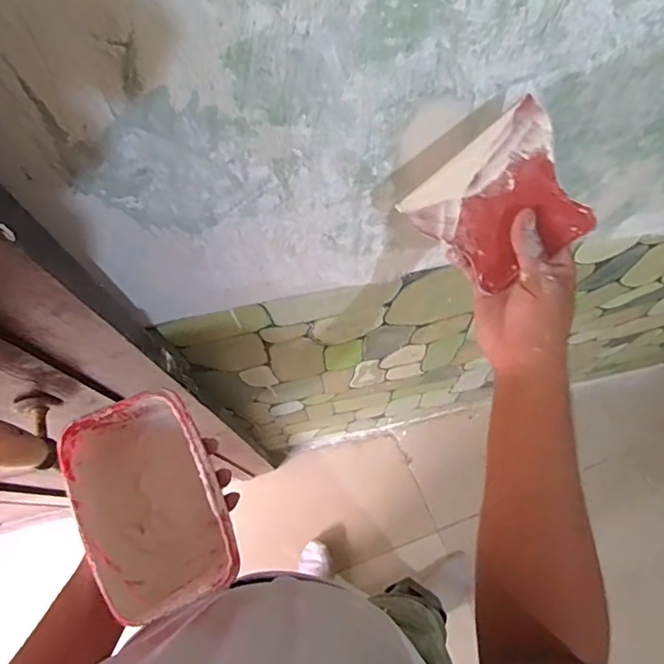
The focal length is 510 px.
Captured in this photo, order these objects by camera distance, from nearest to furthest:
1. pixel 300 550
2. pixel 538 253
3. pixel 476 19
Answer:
pixel 476 19
pixel 538 253
pixel 300 550

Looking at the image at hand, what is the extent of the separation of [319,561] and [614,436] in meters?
0.93

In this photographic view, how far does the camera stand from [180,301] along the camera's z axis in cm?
58.3

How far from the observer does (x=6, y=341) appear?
39.1 centimetres

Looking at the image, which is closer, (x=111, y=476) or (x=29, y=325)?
(x=29, y=325)

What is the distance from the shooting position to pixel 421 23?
321 millimetres

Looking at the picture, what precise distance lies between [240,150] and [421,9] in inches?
6.12

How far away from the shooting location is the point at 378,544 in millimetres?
1426

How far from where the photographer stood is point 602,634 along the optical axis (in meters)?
0.36

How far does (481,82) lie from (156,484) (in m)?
0.41

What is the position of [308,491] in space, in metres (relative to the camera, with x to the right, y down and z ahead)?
(-0.067, 0.465, 1.491)

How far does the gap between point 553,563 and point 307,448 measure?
3.869 ft

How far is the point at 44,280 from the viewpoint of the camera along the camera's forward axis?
339 millimetres

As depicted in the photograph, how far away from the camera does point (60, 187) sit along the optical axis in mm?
376

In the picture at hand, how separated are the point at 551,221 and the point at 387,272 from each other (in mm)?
271

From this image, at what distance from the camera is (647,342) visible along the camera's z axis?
123.2cm

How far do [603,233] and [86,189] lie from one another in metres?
0.59

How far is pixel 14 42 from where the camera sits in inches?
10.81

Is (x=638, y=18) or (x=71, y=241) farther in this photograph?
(x=71, y=241)

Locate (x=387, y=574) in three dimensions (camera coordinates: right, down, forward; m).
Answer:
(0.146, 0.641, 1.352)

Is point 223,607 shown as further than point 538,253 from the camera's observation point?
Yes

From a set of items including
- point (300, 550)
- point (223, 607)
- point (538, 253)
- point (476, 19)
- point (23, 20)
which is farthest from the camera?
point (300, 550)

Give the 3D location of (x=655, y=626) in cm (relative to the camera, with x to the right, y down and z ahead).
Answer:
(84.6, 77.1, 134.2)
